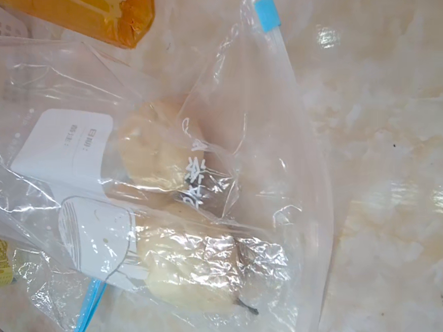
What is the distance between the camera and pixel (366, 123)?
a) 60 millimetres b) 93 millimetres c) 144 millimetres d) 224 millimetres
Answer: d) 224 millimetres
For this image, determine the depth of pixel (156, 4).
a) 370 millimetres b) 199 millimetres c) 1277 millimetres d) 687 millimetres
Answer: a) 370 millimetres
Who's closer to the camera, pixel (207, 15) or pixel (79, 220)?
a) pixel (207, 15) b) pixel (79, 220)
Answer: b) pixel (79, 220)
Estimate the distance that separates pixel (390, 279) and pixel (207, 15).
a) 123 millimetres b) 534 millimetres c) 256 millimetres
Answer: c) 256 millimetres
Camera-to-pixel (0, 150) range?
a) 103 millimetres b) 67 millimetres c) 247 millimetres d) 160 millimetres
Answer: c) 247 millimetres
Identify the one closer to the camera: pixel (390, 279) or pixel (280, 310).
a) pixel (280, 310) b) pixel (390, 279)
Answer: b) pixel (390, 279)
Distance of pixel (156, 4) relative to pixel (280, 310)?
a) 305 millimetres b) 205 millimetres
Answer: a) 305 millimetres
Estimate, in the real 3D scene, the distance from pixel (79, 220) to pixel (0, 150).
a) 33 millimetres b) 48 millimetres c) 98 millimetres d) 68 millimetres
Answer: d) 68 millimetres
